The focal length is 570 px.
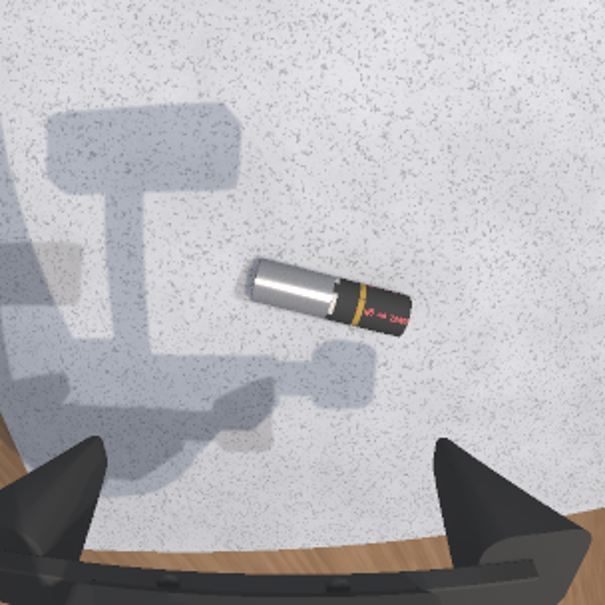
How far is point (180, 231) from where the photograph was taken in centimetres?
23.4

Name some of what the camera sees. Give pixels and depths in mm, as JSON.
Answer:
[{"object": "battery", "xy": [331, 297], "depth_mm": 227}]

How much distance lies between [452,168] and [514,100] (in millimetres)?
38

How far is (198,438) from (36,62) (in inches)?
7.60

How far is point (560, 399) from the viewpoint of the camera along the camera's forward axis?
26.9 cm

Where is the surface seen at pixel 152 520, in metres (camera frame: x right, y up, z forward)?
(-0.087, -0.127, 0.307)

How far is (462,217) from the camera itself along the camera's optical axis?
0.230 m

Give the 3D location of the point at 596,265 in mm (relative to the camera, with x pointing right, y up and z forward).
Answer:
(135, 17, 238)

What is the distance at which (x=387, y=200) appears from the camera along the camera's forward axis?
22.7 centimetres

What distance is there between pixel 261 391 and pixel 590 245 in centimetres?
16.7

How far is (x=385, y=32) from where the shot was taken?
199mm

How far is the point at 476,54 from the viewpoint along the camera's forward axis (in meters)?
0.201

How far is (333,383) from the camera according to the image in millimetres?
264

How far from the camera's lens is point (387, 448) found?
28.1 cm
